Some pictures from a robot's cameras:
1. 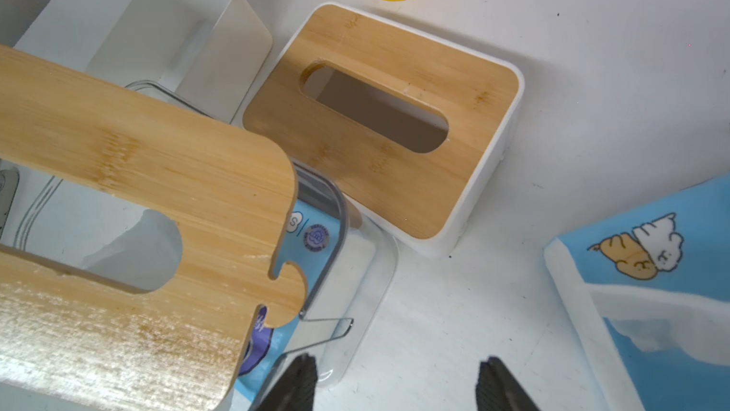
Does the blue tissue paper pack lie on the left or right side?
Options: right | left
right

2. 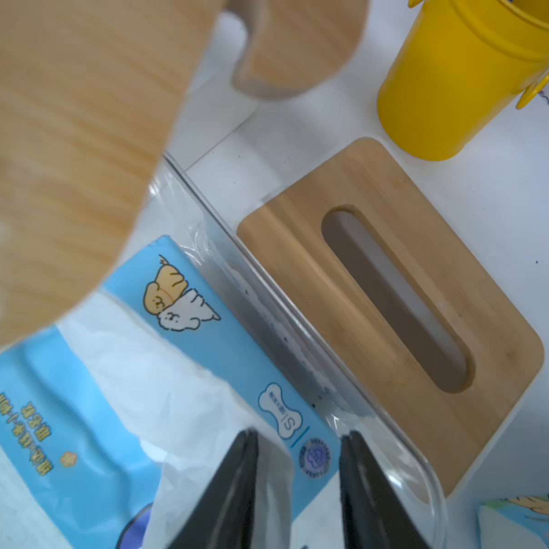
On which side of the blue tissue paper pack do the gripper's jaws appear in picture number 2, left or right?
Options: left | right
right

